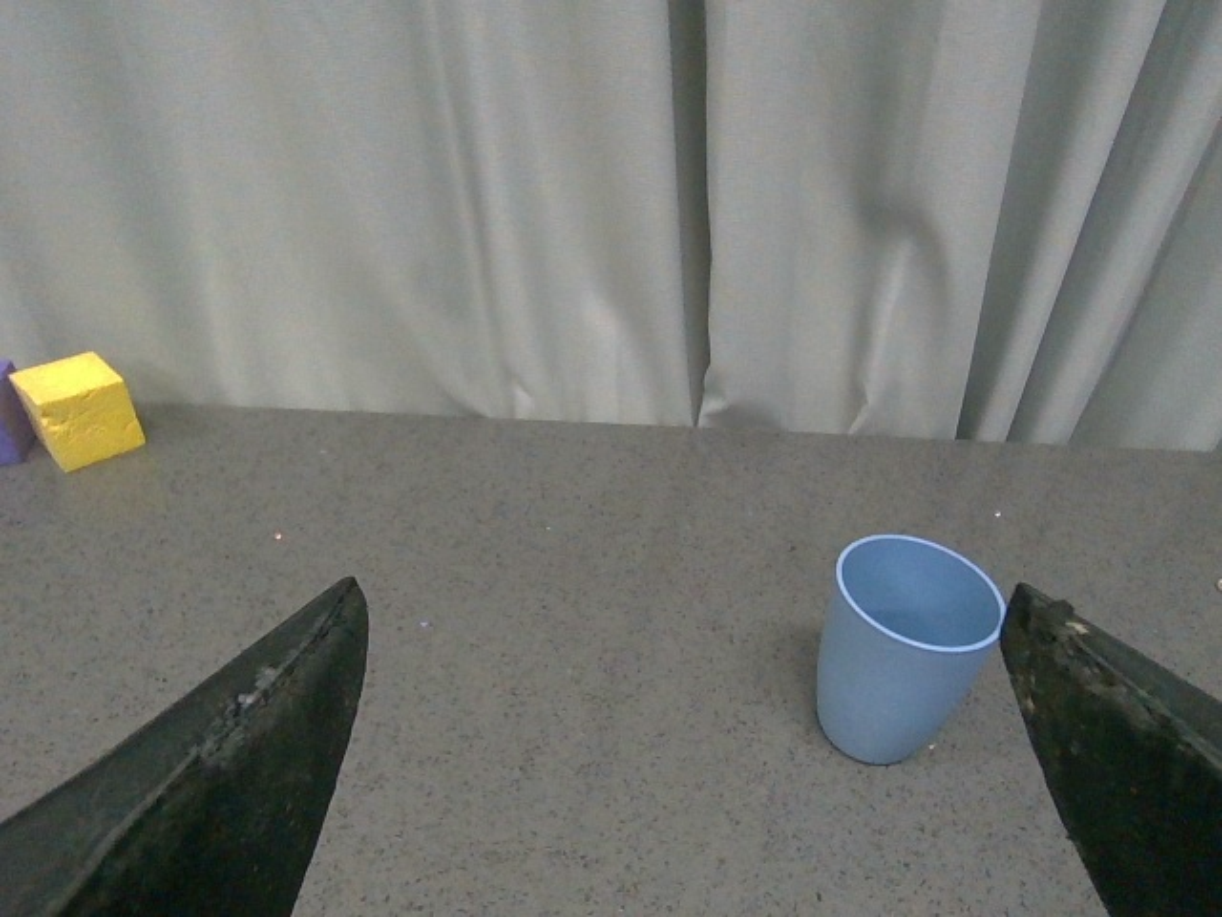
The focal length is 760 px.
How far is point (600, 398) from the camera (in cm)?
66.3
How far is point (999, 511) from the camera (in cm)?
61.5
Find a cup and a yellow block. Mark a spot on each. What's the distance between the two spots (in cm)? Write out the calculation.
Cup: pixel (907, 652), depth ≈ 33.2 cm
Yellow block: pixel (79, 407), depth ≈ 55.3 cm
Gap across the image ≈ 53.4 cm
Depth gap = 55.3 - 33.2 = 22.1 cm
Total distance = √(gap across the image² + depth gap²) = √(53.4² + 22.1²) = 57.8 cm
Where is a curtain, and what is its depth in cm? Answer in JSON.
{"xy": [478, 211], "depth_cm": 56.7}
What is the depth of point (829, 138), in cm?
55.1
